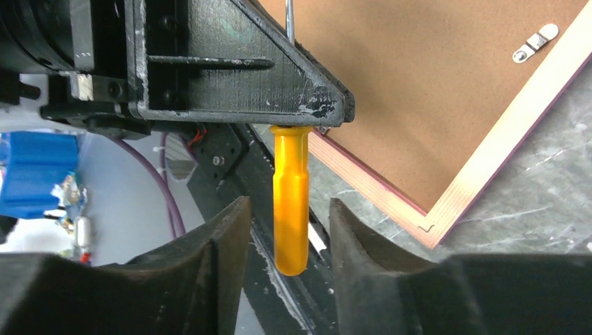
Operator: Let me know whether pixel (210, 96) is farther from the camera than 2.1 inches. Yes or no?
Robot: yes
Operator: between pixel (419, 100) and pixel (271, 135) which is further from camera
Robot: pixel (271, 135)
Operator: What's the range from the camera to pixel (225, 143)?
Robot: 13.3 inches
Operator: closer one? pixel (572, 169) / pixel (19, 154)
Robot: pixel (572, 169)
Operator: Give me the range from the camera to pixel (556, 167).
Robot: 6.6 inches
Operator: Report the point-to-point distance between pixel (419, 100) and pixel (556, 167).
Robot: 3.4 inches
